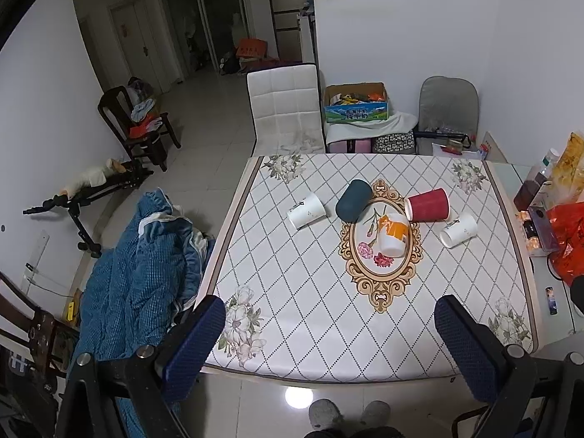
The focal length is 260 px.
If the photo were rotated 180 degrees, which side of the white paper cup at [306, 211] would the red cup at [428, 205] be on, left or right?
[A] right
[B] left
B

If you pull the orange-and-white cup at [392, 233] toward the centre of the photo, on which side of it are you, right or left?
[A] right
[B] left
B

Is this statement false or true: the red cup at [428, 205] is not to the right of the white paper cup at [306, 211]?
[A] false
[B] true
A

